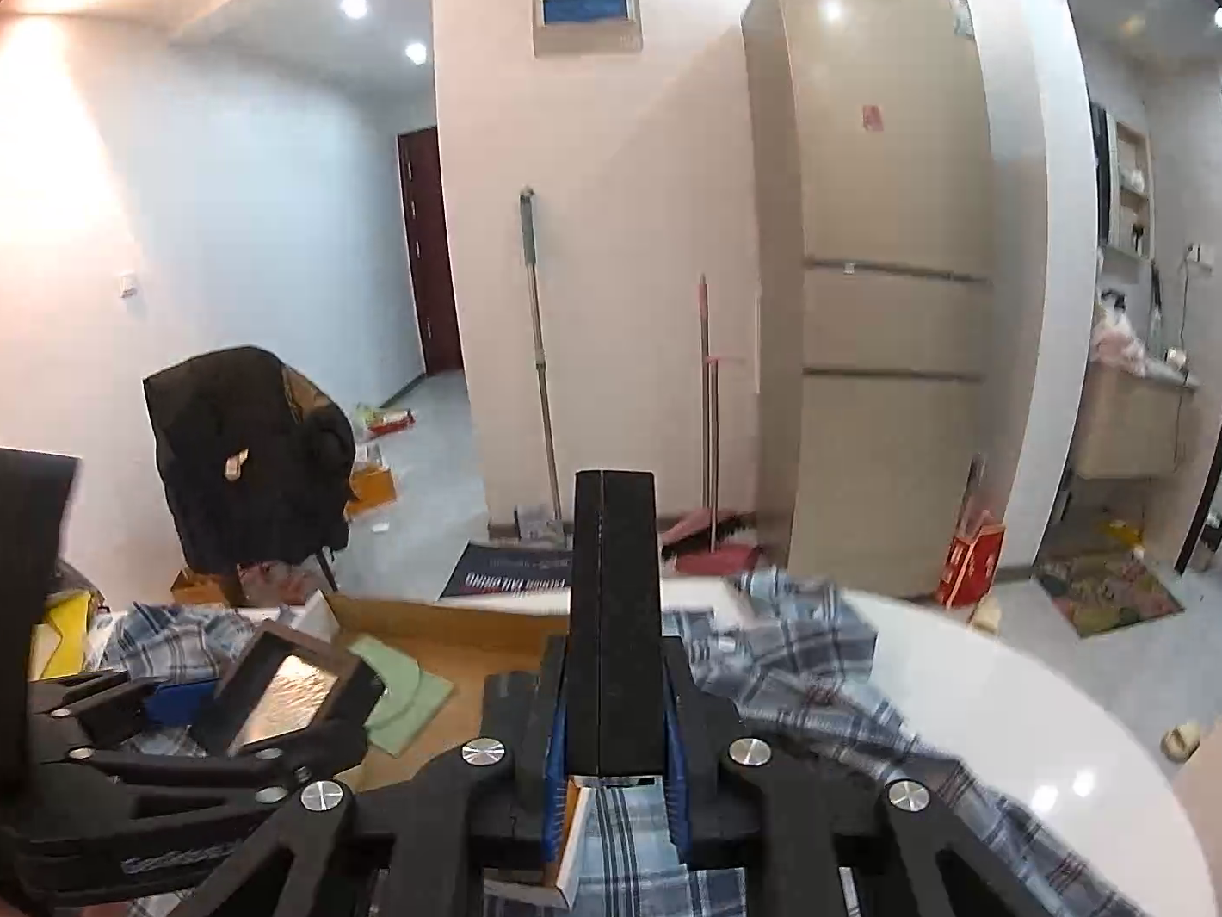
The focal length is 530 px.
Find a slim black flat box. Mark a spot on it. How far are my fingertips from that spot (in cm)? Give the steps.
Where the fingertips would meet: at (610, 661), depth ≈ 12.9 cm
Slim black flat box: at (613, 619), depth ≈ 10.7 cm
Forward = object depth - fingertip depth = 10.7 - 12.9 = -2.2 cm
Right of the fingertips ≈ 0.0 cm
Down from the fingertips ≈ -1.5 cm
Distance = sqrt(forward^2 + right^2 + down^2) = sqrt((-2.2)^2 + 0.0^2 + (-1.5)^2) = 2.7 cm
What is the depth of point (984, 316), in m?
0.983
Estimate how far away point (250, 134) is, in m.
1.698
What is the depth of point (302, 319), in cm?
248.7
